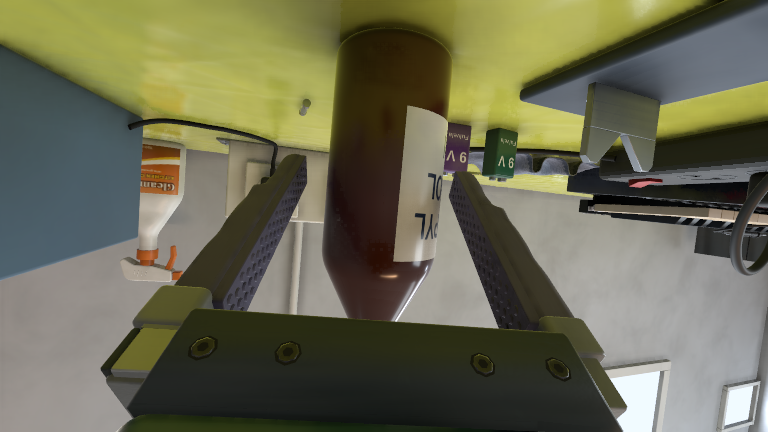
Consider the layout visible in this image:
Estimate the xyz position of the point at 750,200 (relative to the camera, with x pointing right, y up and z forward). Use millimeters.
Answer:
(206, 9, 167)

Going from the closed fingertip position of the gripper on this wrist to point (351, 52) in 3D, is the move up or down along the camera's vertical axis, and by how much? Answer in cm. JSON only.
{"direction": "up", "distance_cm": 5.1}

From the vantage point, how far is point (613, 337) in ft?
3.988

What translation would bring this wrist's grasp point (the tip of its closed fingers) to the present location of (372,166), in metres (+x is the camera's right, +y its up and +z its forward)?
(-0.003, 0.000, -0.037)

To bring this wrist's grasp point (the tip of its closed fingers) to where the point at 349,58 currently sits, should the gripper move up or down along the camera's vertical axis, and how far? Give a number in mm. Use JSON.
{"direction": "up", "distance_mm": 49}

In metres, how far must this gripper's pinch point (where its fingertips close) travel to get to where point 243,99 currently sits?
0.169

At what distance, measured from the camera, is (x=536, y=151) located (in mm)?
339

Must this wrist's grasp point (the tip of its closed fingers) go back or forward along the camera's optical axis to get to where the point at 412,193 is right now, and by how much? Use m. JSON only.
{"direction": "back", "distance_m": 0.035}

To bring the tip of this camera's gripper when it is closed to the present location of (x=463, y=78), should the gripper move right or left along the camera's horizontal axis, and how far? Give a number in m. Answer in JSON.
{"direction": "right", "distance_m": 0.049}

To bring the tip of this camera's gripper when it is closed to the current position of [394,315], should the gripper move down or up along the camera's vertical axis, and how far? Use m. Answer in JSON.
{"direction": "down", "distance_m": 0.072}

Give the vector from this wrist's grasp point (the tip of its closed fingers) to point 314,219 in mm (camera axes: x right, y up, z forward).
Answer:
(-119, -28, 351)

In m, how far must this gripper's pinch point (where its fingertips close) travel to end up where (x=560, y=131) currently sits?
0.198

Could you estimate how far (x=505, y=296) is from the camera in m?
0.096

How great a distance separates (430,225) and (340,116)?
0.066 metres

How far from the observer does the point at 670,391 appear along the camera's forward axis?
4.482 feet

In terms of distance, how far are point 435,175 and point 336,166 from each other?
0.153ft

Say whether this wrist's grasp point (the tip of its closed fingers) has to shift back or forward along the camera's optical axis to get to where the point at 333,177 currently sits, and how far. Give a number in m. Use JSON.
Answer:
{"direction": "back", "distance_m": 0.025}

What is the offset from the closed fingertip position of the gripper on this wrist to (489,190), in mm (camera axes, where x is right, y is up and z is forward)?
(347, 61, 805)

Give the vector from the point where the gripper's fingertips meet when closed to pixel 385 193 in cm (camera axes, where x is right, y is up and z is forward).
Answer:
(0.3, -1.2, -3.7)

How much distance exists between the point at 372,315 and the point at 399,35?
0.416 feet
